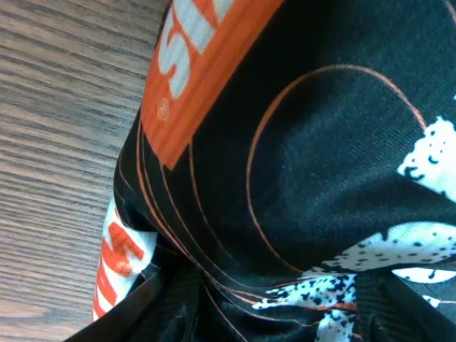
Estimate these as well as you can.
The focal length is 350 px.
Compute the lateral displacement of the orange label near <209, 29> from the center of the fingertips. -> 0.4 inches to the left
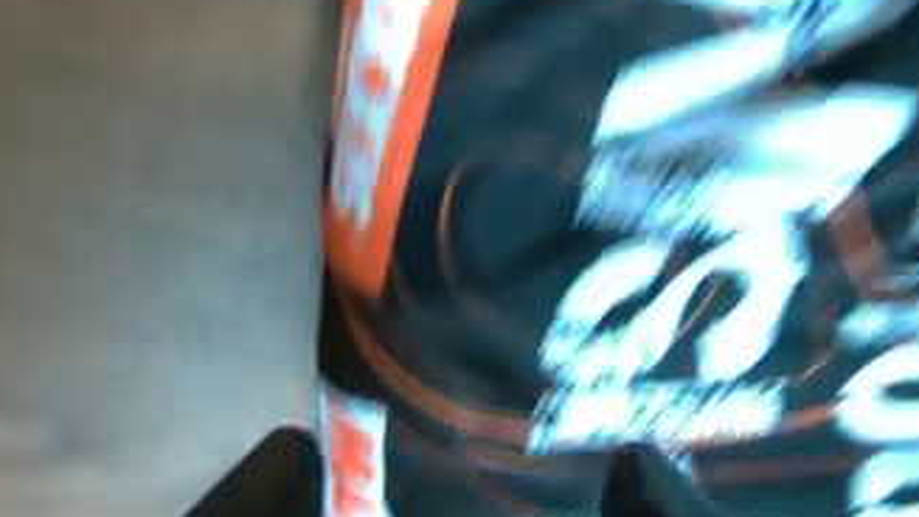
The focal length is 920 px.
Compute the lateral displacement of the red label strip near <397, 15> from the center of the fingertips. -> 0.5 inches to the left
